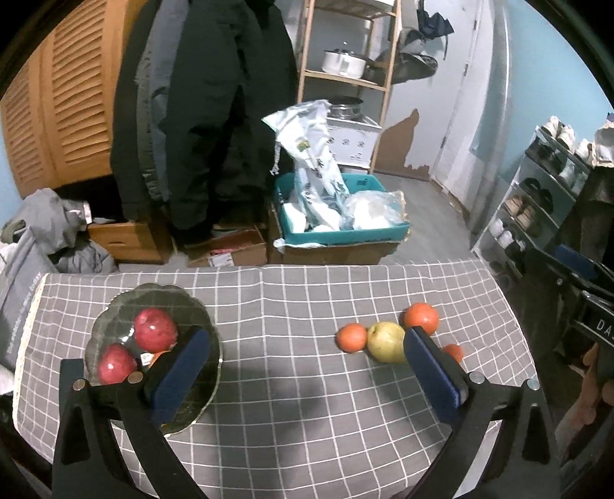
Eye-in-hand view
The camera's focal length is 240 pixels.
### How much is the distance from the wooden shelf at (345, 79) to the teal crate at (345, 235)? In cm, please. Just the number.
51.3

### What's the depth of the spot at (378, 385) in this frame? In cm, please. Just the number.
31.8

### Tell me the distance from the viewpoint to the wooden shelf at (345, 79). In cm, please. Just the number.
58.2

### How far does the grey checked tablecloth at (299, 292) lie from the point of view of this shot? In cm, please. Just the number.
40.6

